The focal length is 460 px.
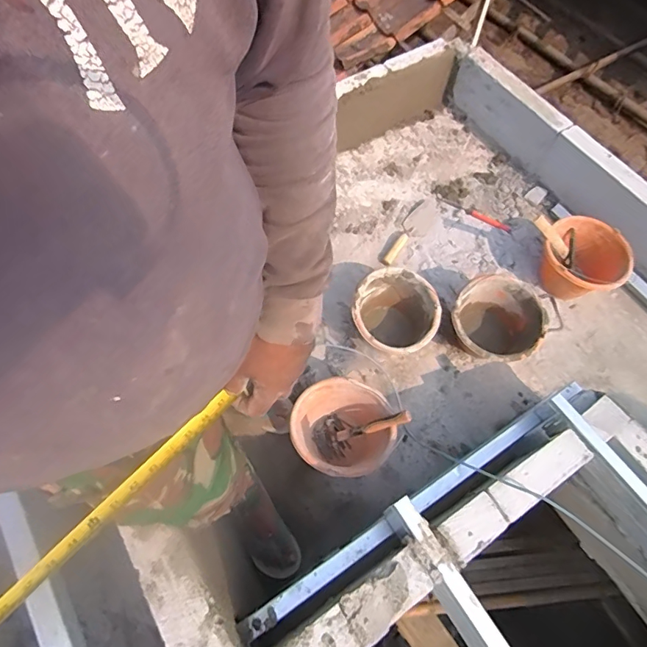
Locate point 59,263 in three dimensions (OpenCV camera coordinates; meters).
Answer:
(-0.099, -0.023, 0.173)

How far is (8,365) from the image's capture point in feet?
0.623

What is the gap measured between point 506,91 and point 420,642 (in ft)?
7.853

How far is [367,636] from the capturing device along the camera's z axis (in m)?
0.711

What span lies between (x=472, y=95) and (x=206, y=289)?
6.052 feet

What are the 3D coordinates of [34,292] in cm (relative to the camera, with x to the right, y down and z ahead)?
(-11.0, -1.2, 17.4)

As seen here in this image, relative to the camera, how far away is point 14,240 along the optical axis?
0.155m

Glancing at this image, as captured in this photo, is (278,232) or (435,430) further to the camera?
(435,430)

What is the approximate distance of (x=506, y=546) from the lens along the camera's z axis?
2294mm

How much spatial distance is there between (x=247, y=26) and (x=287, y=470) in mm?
1220

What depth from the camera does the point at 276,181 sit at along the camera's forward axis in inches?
15.13

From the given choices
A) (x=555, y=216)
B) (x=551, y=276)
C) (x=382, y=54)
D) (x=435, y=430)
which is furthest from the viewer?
(x=382, y=54)

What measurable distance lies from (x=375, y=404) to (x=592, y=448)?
0.509m

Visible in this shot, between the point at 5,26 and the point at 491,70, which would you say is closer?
the point at 5,26

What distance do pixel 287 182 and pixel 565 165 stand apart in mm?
1572

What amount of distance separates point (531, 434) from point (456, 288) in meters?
0.594

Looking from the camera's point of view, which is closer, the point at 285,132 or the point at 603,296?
the point at 285,132

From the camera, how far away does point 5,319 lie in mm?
173

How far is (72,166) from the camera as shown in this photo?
154 mm

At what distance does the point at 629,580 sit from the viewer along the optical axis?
4.213 ft

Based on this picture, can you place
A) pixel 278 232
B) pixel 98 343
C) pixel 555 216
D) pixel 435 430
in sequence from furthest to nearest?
1. pixel 555 216
2. pixel 435 430
3. pixel 278 232
4. pixel 98 343

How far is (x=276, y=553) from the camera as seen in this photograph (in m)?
1.116

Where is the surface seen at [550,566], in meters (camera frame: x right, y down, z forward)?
(1.141, 1.222, 2.306)
